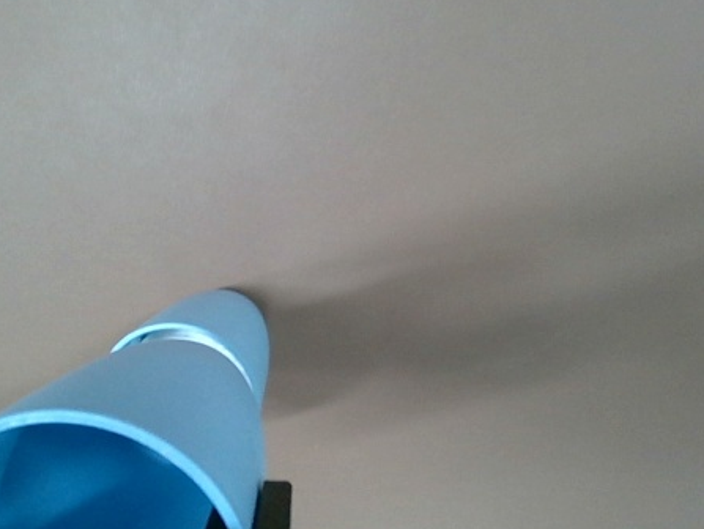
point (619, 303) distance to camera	37.5 centimeters
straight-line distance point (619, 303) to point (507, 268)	7.0 centimeters
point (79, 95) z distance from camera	35.0 centimeters
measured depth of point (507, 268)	37.1 centimeters
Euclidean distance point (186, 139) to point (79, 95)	6.8 centimeters
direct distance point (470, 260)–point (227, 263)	14.6 centimeters
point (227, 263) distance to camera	37.2 centimeters
